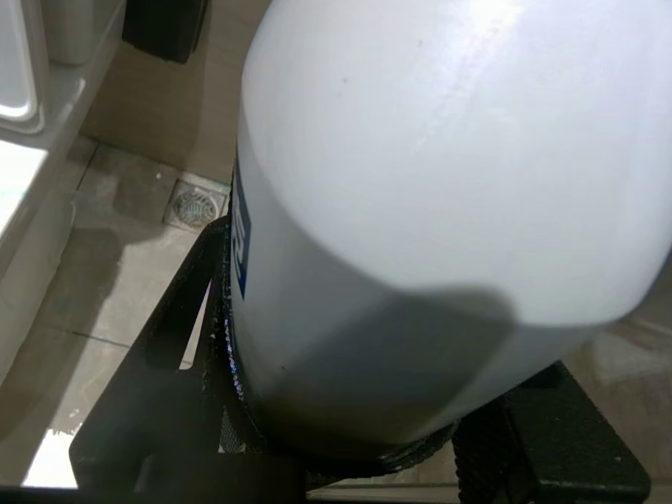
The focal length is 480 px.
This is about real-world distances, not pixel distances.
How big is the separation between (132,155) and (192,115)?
0.644ft

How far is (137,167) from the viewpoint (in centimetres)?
83.2

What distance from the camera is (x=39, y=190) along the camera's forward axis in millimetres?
375

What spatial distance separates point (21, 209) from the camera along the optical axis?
351 millimetres

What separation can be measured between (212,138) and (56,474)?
20.82 inches

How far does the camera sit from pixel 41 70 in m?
0.335

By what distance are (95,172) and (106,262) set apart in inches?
6.76

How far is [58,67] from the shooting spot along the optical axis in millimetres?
339

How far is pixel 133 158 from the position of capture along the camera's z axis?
837mm

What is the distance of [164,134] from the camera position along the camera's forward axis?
2.480 feet

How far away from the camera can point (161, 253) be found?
775 millimetres

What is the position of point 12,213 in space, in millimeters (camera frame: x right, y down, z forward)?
(-250, -30, 344)

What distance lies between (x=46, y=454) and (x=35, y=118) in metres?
0.460

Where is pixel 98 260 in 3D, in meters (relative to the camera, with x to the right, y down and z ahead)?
(-0.380, 0.012, 0.728)

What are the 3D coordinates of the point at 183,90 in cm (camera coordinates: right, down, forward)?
(-22.0, -23.2, 66.5)

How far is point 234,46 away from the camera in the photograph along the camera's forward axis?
598 mm

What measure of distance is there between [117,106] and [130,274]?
266 mm
